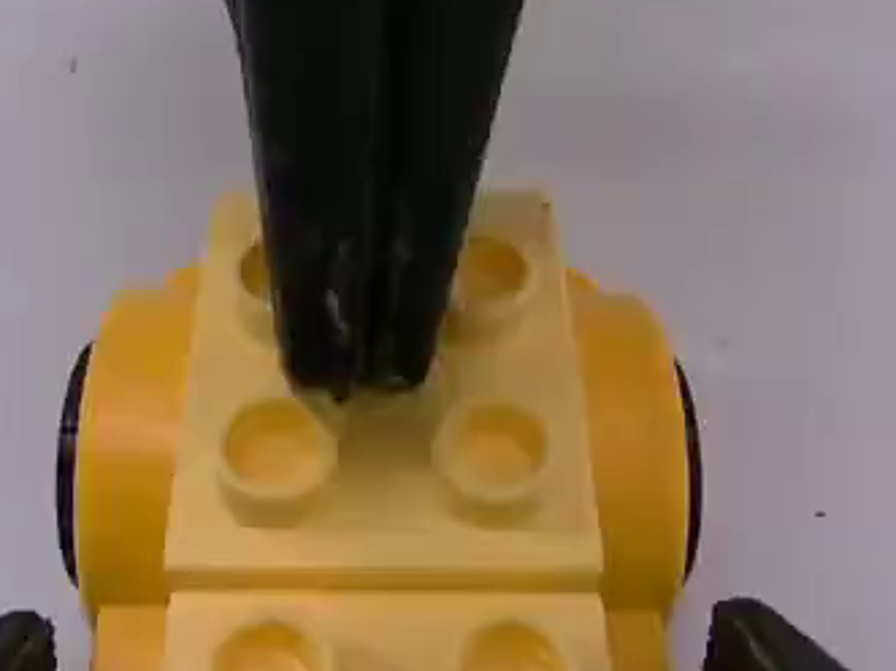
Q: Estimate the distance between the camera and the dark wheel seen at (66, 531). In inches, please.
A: 3.8 inches
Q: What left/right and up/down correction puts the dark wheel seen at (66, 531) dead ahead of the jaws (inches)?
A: left 1.2 inches, up 0.4 inches
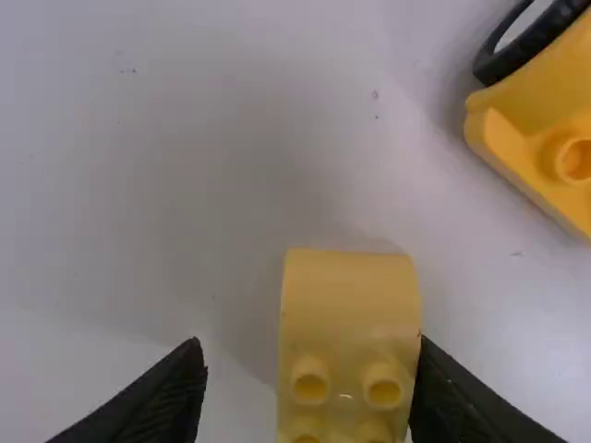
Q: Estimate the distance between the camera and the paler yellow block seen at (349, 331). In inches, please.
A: 2.9 inches
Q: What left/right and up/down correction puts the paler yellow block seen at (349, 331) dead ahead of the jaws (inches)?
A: right 0.3 inches, up 0.8 inches
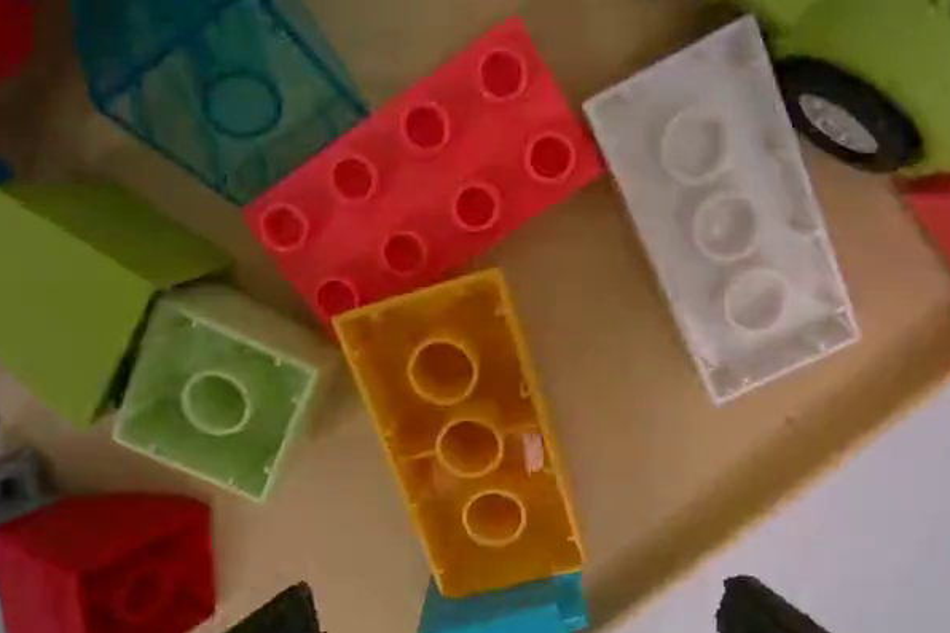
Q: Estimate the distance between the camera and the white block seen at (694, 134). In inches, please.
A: 4.4 inches
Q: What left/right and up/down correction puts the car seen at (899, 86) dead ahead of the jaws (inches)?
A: right 2.4 inches, up 2.9 inches
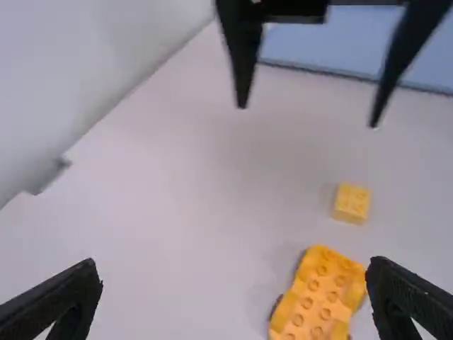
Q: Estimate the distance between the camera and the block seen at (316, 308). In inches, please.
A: 8.9 inches
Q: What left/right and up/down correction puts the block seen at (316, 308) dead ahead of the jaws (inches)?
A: right 2.7 inches, down 5.0 inches
